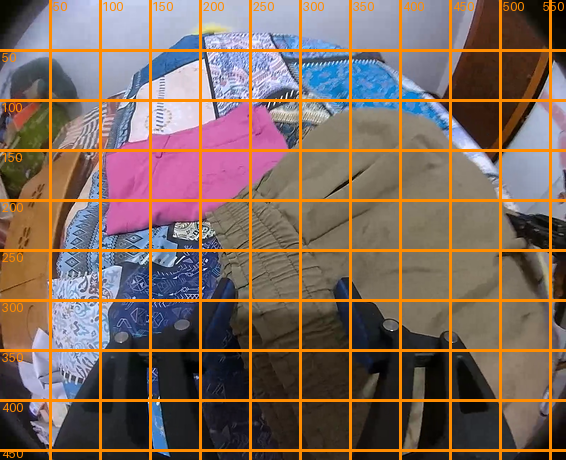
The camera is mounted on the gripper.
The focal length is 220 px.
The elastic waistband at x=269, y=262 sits thirteen centimetres from the camera.
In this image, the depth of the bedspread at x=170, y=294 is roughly eighteen centimetres.
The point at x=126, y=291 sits seventeen centimetres from the camera.
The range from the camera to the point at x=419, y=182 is fourteen centimetres.
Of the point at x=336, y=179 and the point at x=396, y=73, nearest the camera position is the point at x=336, y=179.
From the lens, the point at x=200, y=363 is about six centimetres away.
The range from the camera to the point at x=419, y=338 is six centimetres.
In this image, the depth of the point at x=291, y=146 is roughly twenty-six centimetres.
